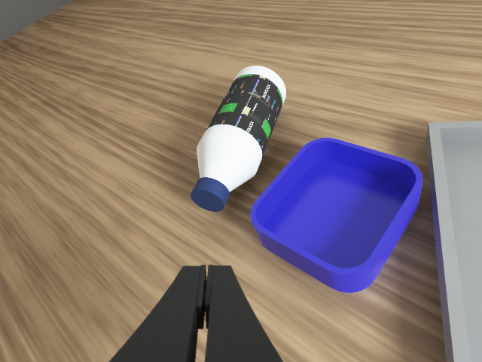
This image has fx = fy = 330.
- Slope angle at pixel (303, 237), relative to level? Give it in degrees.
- 0 degrees
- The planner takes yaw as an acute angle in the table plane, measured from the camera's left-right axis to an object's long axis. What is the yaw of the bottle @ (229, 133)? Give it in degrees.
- 71 degrees
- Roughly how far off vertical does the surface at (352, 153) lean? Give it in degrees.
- 0 degrees
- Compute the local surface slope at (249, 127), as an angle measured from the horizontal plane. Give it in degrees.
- 47 degrees
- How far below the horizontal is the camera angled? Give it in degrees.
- 45 degrees
